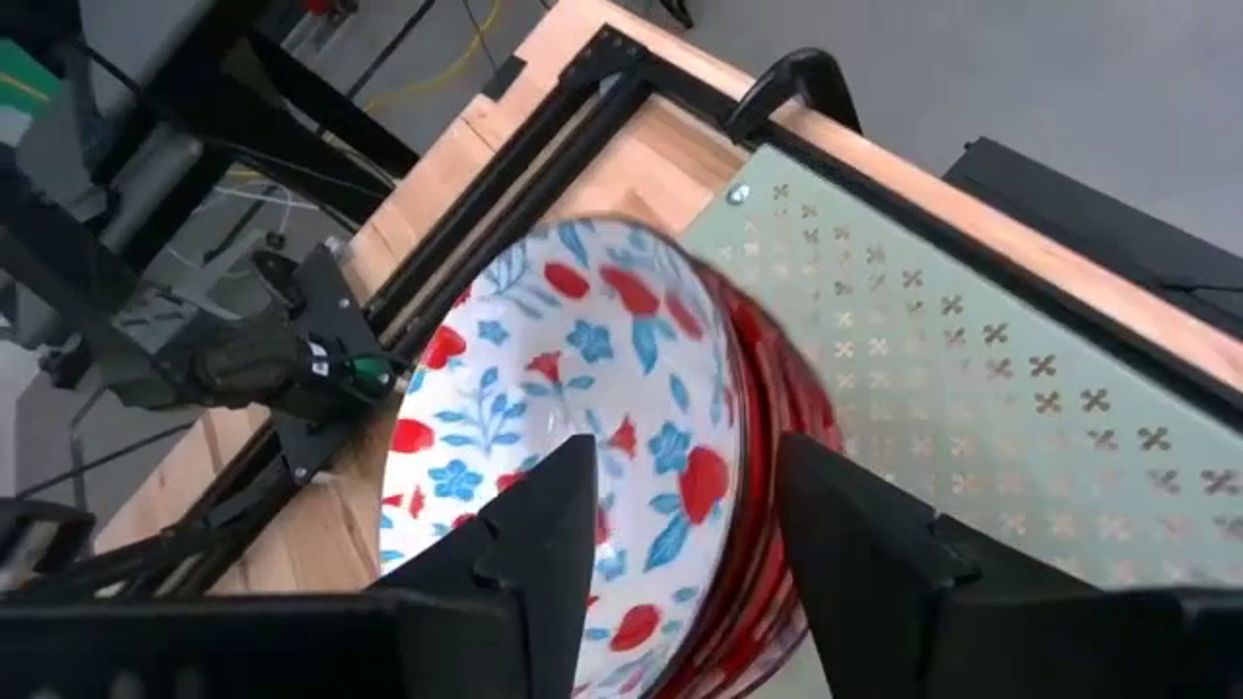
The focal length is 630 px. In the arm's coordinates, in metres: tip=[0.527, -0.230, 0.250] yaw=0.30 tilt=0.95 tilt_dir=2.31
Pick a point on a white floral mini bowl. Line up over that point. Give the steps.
White floral mini bowl: at (575, 348)
Where the gripper would land: (853, 548)
Error right in the image ≈ -0.053 m
Error up in the image ≈ 0.051 m
Image right, in the arm's axes = (cos(yaw), sin(yaw)) = (cos(0.30), sin(0.30)) = (0.955, 0.296)
Image up, in the arm's axes = (-sin(yaw), cos(yaw)) = (-0.296, 0.955)
Move = error right × image right + error up × image up = -0.053 × (0.955, 0.296) + 0.051 × (-0.296, 0.955) = (-0.066, 0.033) m
Target = tip + move = (0.527, -0.230) + (-0.066, 0.033) = (0.461, -0.197) m
Distance to move = √((-0.066)² + 0.033²) = 0.074 m
Lined up before moving (within 0.02 m)? 0.074 ≥ 0.02, so no
